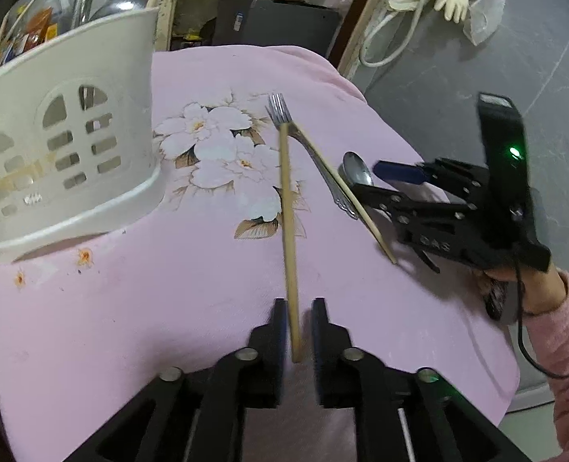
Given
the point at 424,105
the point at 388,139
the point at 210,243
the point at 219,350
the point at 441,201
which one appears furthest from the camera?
the point at 424,105

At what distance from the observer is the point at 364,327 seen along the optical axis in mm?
146

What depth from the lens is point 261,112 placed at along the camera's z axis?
26.9 cm

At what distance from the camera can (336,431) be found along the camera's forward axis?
0.102 meters

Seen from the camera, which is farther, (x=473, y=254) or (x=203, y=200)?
(x=203, y=200)

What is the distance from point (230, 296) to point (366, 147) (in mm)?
235

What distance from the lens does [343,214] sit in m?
0.203

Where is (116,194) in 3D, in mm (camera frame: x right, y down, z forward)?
(-106, -24, 129)

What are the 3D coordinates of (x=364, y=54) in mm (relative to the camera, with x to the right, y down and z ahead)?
(300, -700, 752)

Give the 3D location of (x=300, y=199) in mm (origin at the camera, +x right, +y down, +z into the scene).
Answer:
(13, -25, 199)

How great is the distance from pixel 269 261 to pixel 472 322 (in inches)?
7.65

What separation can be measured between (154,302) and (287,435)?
104 mm

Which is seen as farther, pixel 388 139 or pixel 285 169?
pixel 388 139

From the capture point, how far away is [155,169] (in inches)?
5.94

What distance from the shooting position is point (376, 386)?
58 mm

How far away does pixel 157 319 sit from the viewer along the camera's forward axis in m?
0.118

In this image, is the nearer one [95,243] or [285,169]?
[95,243]

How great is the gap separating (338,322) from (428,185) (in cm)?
22.3

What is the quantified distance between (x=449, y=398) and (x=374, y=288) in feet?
0.391

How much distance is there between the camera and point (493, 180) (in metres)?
0.109

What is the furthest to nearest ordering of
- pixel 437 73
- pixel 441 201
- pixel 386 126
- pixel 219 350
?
pixel 437 73
pixel 386 126
pixel 441 201
pixel 219 350

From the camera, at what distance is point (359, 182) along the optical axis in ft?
0.722

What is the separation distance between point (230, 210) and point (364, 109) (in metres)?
0.300
